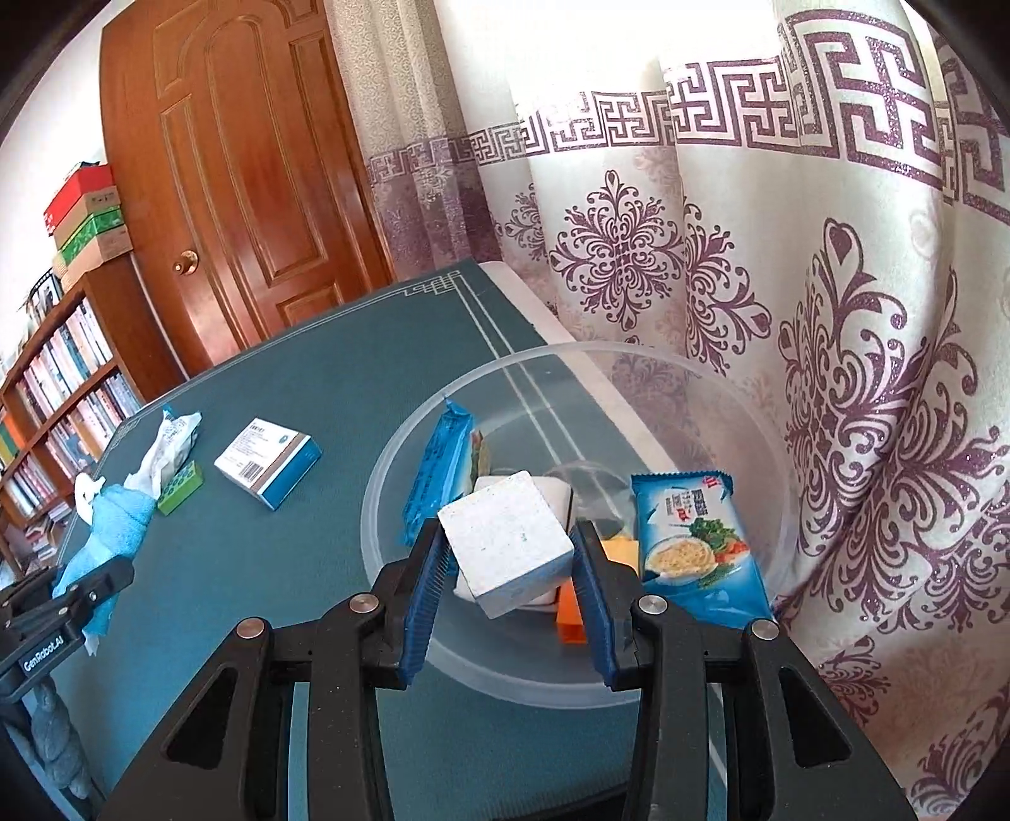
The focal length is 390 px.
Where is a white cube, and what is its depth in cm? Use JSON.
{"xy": [513, 551], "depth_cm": 10.3}
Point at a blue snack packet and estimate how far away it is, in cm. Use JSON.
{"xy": [695, 557], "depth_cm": 12.7}
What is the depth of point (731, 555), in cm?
12.0
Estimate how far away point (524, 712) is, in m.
0.134
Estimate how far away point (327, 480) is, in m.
0.267
